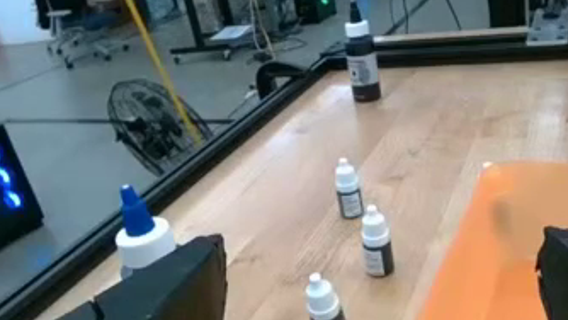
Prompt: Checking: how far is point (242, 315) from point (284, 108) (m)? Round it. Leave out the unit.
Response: 0.39

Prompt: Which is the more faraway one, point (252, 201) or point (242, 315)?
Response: point (252, 201)

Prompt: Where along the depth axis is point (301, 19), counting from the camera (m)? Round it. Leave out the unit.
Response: 4.90

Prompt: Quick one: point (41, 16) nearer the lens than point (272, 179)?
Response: No.

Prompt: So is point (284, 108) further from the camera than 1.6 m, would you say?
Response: No.

